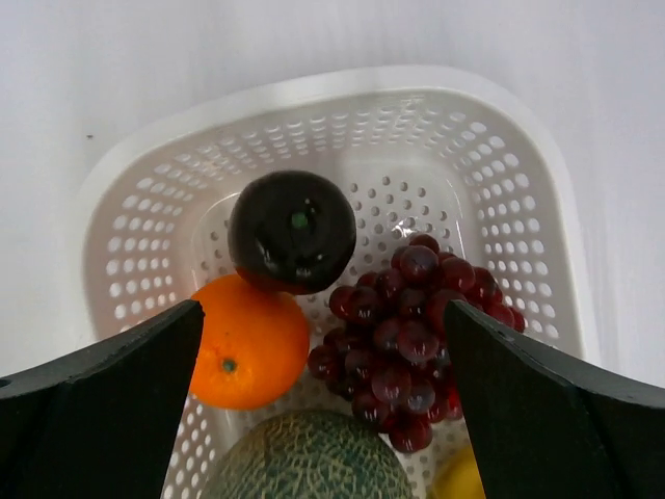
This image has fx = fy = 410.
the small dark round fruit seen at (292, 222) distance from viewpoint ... 7.9 inches.
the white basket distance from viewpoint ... 9.9 inches.
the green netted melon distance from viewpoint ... 7.7 inches.
